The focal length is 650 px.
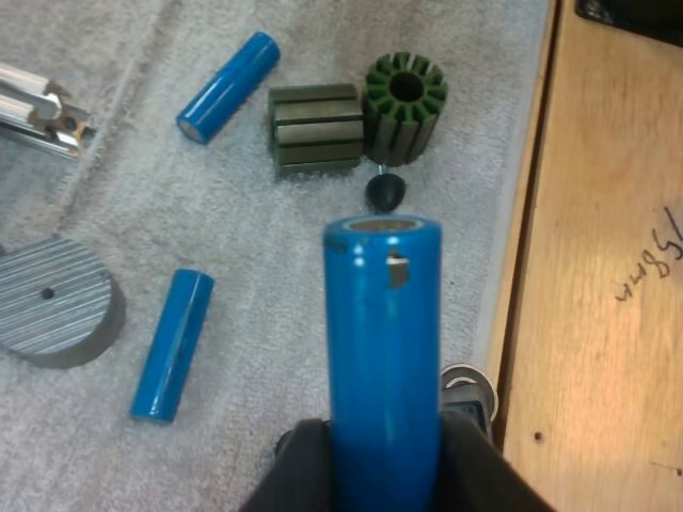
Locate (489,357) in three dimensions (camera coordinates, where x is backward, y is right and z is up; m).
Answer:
(-0.309, 0.064, -0.043)

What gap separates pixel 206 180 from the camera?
1.053 feet

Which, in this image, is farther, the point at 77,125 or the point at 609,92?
the point at 609,92

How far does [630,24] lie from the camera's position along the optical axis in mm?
389

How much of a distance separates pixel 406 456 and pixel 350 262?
1.09 inches

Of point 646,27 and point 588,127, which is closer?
point 588,127

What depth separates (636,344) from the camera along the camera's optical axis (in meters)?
0.321

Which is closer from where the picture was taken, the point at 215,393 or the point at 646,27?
the point at 215,393

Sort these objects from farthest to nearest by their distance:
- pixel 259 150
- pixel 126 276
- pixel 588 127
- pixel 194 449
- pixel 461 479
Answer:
pixel 588 127
pixel 259 150
pixel 126 276
pixel 194 449
pixel 461 479

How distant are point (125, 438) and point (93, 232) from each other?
0.097 m

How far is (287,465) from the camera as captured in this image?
77 millimetres

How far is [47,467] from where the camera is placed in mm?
266

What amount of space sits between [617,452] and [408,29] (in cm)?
24.8

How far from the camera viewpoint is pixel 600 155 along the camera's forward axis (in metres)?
0.357

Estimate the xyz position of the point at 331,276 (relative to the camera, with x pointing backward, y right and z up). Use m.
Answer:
(-0.085, -0.003, -0.001)

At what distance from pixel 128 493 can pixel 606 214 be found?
0.874 ft

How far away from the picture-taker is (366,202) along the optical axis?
1.077 feet

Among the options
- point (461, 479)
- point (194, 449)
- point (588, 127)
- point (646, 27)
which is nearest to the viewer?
point (461, 479)

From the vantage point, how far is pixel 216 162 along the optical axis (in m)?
0.325

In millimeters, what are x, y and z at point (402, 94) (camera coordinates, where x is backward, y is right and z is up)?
(-316, 23, 84)

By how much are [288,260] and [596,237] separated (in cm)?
16.0

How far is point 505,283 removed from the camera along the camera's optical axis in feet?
1.064

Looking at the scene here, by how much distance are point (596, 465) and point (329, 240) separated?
0.258 m
